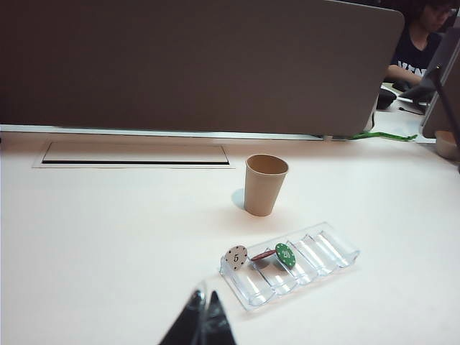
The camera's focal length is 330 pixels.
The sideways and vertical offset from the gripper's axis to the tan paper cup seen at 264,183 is 5.1 cm to the right and 19.4 cm down.
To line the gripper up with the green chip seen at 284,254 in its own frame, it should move 7.8 cm to the right and 25.8 cm down.
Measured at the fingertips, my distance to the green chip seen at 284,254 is 40.2 cm.
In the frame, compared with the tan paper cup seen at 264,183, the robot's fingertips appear lower.
